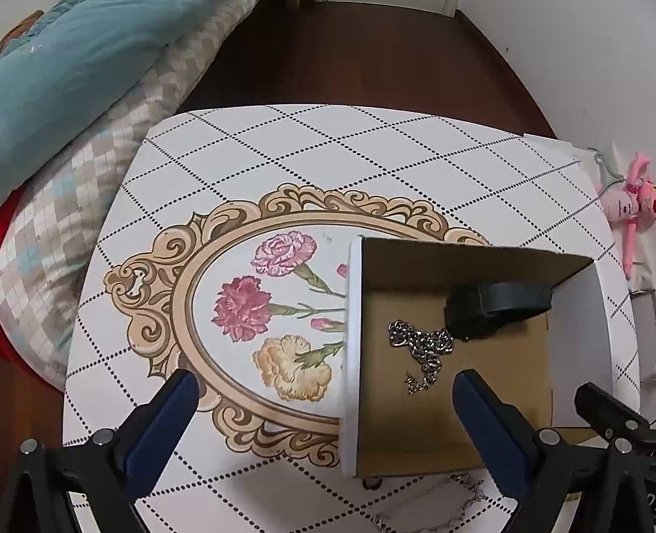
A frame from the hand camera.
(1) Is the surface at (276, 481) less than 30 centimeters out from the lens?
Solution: Yes.
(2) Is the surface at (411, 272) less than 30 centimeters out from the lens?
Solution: Yes.
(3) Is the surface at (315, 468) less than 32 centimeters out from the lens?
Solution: Yes.
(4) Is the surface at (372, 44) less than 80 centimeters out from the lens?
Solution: No.
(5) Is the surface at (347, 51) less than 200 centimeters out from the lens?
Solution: Yes.
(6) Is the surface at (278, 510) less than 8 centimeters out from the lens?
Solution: No.
